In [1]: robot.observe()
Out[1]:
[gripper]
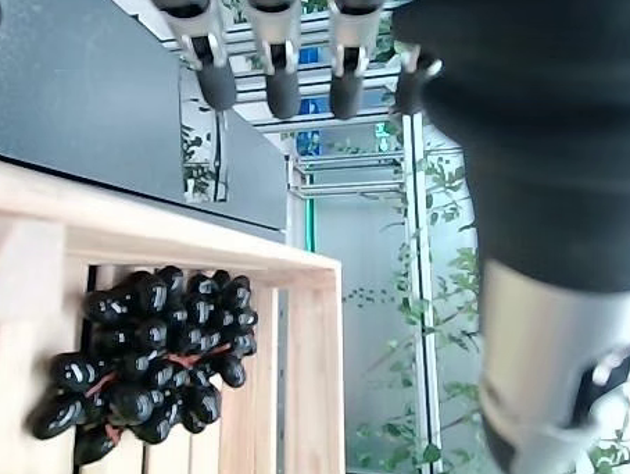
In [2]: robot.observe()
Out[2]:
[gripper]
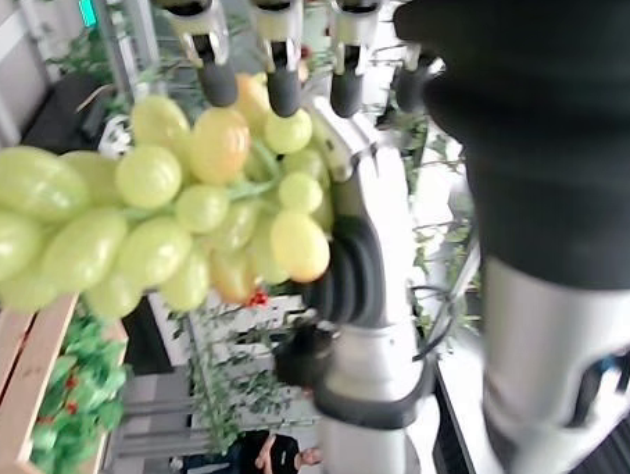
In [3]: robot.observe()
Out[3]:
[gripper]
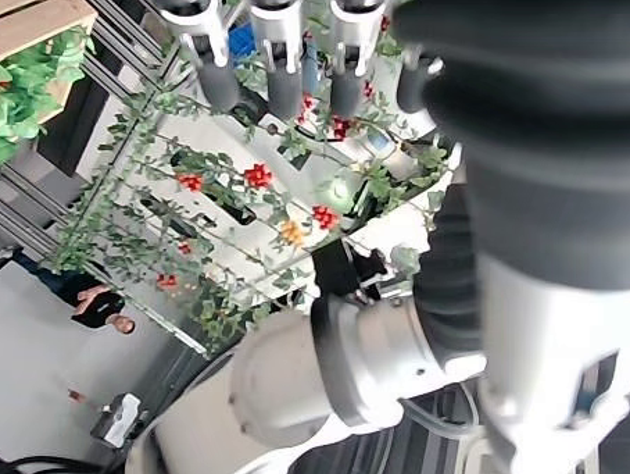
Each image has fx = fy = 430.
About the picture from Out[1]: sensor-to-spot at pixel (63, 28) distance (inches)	11.4
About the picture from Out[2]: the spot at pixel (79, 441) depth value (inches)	28.6
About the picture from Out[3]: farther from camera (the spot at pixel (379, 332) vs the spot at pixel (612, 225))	spot at pixel (379, 332)
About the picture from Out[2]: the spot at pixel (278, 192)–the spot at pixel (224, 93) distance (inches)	2.1
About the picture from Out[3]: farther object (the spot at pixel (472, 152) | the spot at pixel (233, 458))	spot at pixel (233, 458)
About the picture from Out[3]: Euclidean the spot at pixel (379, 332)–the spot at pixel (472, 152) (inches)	9.2
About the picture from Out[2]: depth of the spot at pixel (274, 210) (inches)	7.1
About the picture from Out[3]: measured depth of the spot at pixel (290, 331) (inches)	12.0
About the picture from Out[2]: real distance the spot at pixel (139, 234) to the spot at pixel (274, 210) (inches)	2.3
